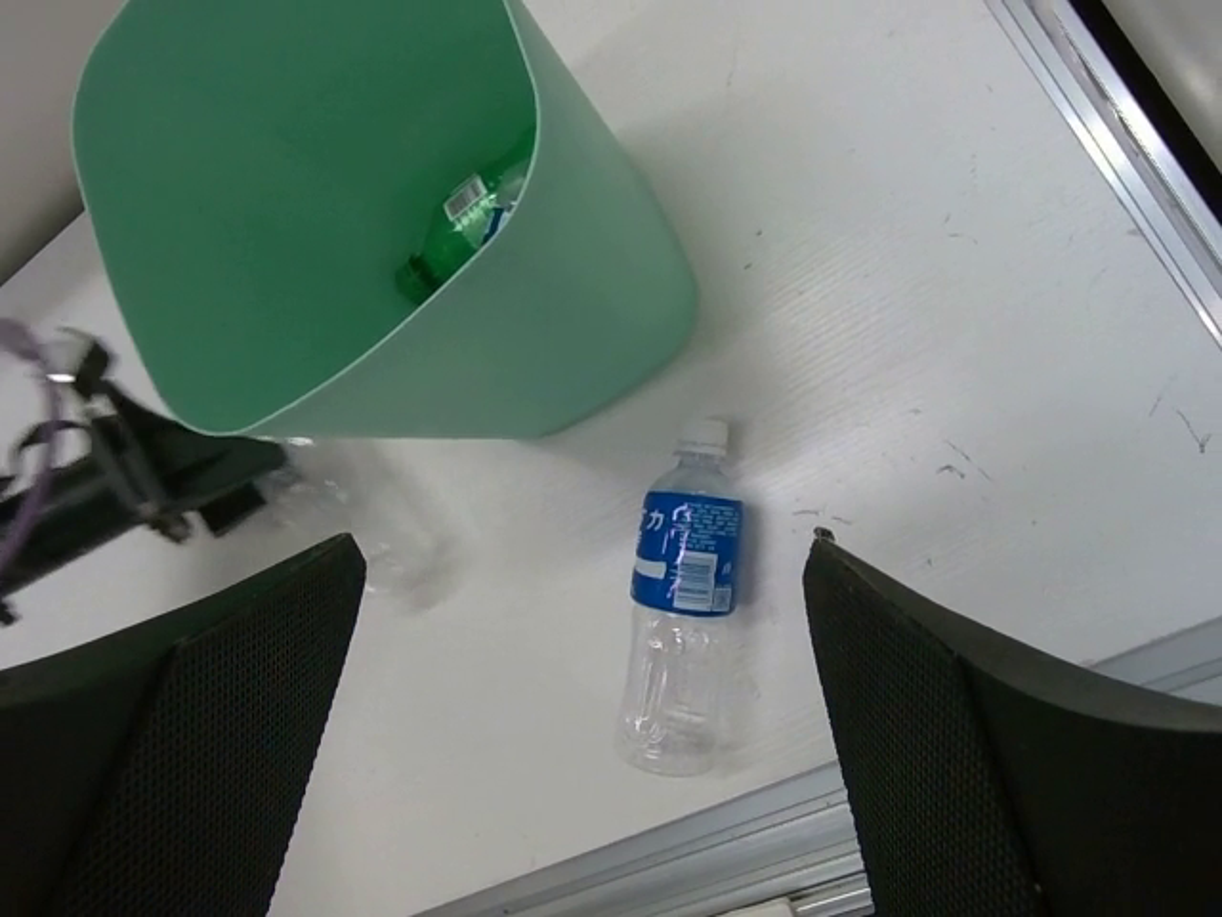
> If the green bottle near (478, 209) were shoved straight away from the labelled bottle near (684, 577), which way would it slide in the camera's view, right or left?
left
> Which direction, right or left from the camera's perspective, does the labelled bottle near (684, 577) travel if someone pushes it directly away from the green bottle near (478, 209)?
right
